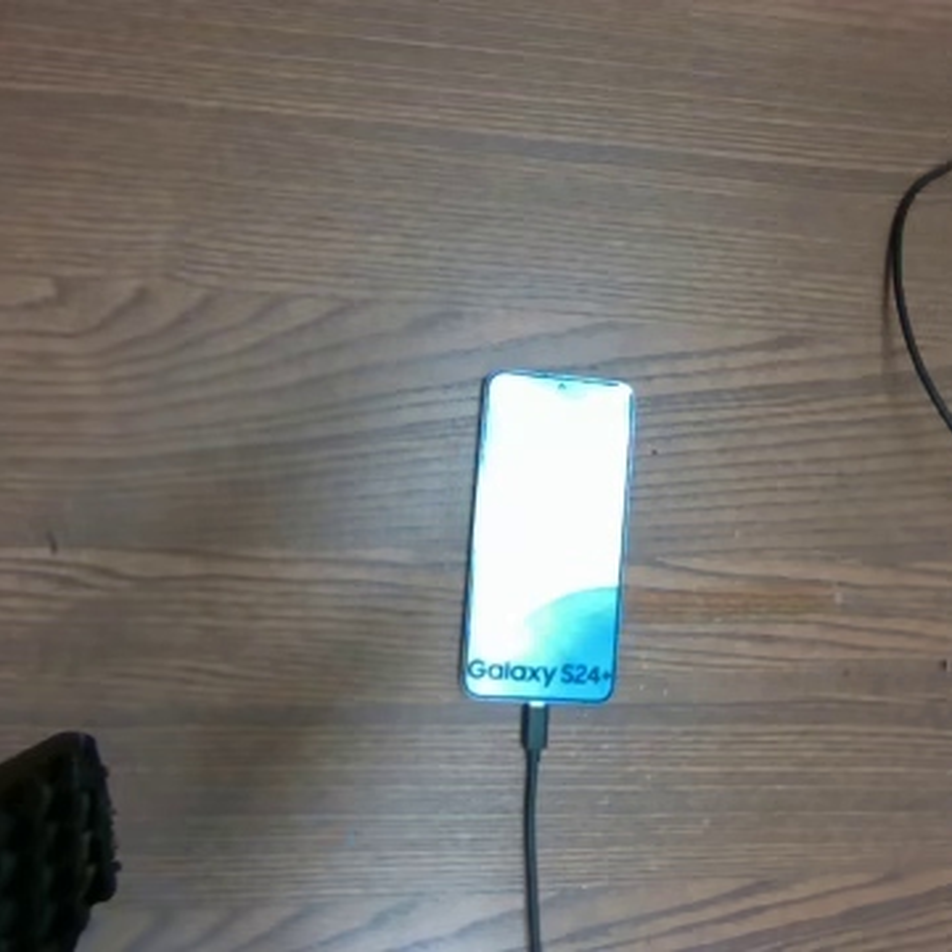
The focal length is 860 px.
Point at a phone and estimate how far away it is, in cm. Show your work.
Location: (551, 514)
Opposite edges: (536, 699), (560, 375)
Span in the image = sqrt((560 - 536)**2 + (699 - 375)**2) = 325 px
Real span ~ 15.7 cm
Depth = focal length * real span / span in the image = 860 * 15.7 / 325 = 41.5 cm
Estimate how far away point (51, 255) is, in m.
0.389
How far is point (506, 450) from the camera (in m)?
0.416
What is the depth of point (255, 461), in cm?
40.0
